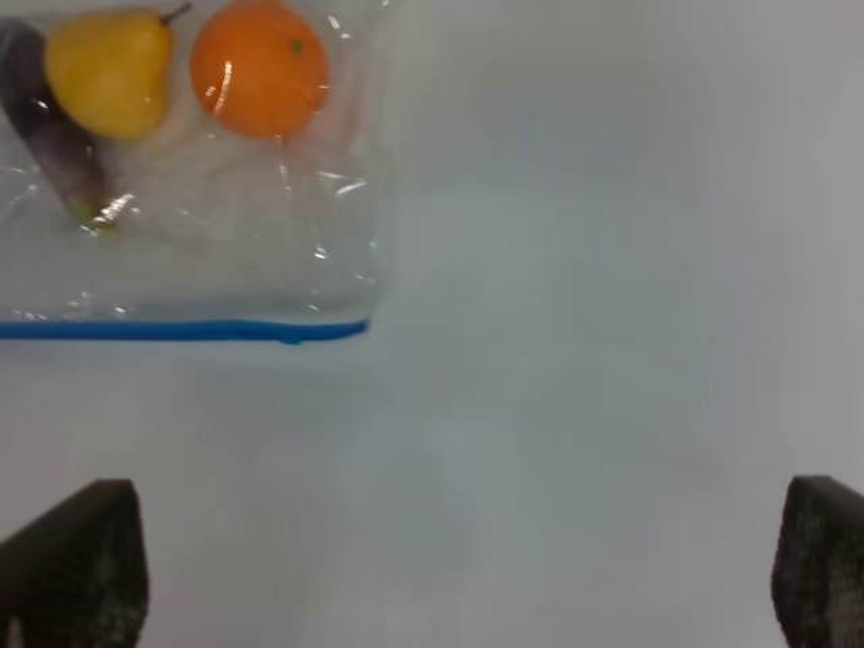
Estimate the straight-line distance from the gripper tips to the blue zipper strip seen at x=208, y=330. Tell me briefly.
My estimate: 36.7 cm.
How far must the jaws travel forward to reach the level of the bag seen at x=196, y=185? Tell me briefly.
39.6 cm along the approach axis.
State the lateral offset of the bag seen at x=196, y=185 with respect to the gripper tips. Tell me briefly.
Looks like 13.4 cm to the left.
